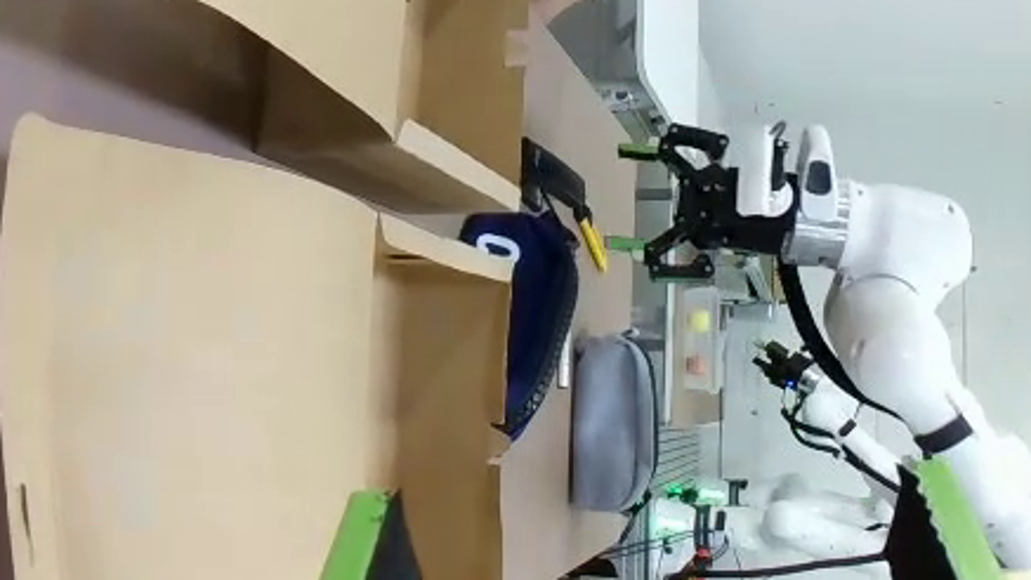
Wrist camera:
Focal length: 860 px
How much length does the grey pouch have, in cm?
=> 20.9 cm.
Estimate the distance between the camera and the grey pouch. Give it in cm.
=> 99.2 cm.
